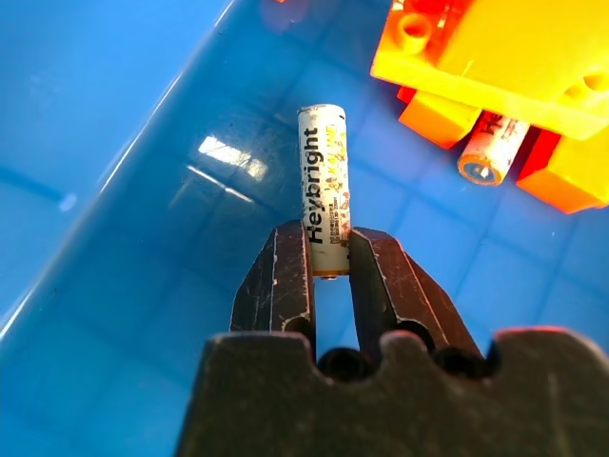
- Is the spot at (395, 117) located more distant from the camera compared to the spot at (437, 307)?
= yep
- I need to know if the spot at (221, 157) is closer than 10 inches to the camera.
= yep
- Not the pixel distance, the real one: how far is the spot at (437, 307) from the spot at (565, 170) (inches)? Just the number.
= 3
- If you stretched a string from the spot at (199, 227) straight to the spot at (395, 117), how long would it be (inches)? Just the number.
= 3
- what's the real distance the spot at (556, 280) to the spot at (221, 157)
(Unit: inches) Just the number.
= 5
- I'd like the distance from the camera to the spot at (565, 170). (Unit: inches) Just the number.
= 5
- Give me the range from the camera to the spot at (159, 317). (Unit: inches) Just the number.
= 5
- Camera distance of the spot at (556, 280) (inches)? Just the number.
= 5
